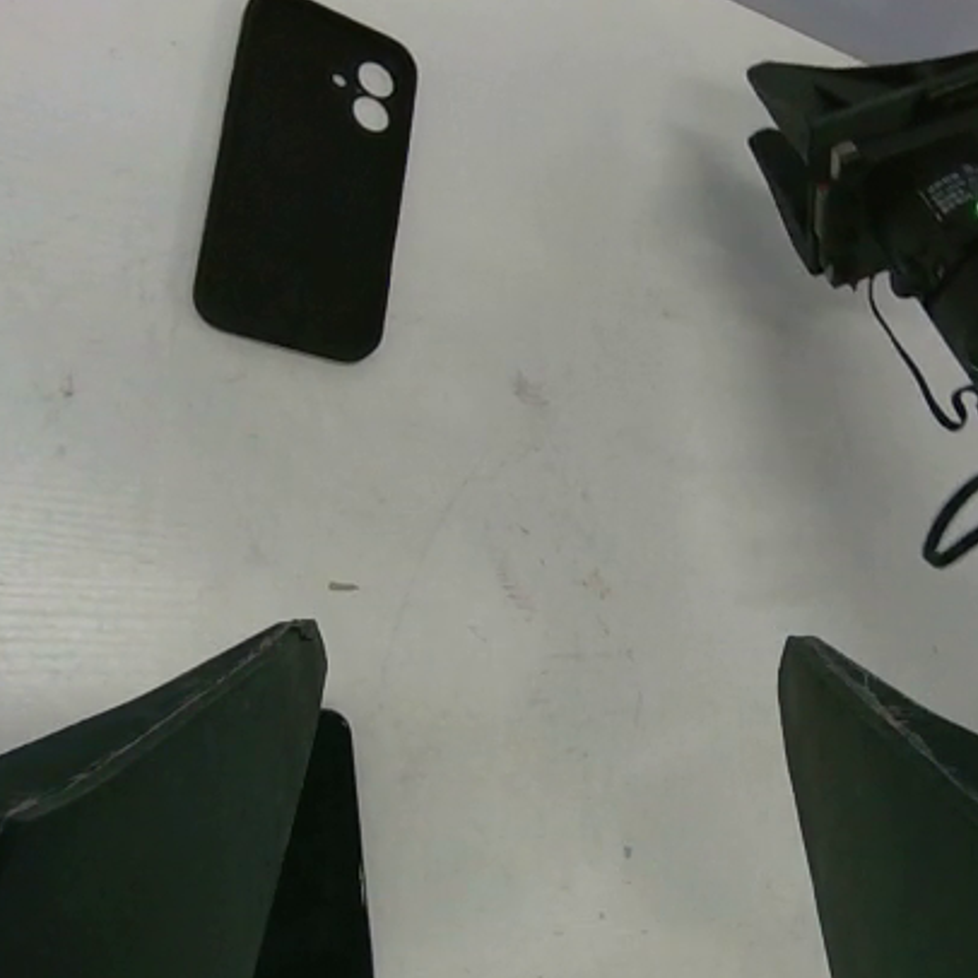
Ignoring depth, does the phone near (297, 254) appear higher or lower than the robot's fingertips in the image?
In the image, the phone near (297, 254) appears higher than the robot's fingertips.

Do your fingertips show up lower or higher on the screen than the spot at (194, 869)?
The fingertips are higher in the camera image.

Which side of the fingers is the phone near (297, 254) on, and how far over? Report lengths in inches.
The TCP must translate sideways to align with the phone near (297, 254), by 4.5 in left.

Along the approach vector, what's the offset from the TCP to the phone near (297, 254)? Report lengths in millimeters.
Depth-wise, along the approach, the phone near (297, 254) lies in front of the fingers by 257 mm.

